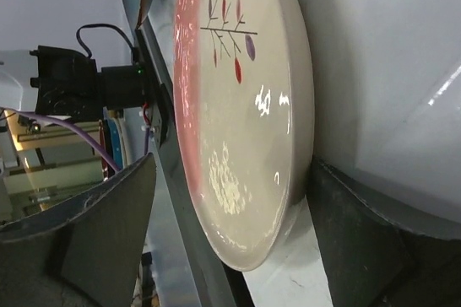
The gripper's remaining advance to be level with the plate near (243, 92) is 1.9 in.
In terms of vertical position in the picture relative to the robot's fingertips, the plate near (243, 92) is further up.
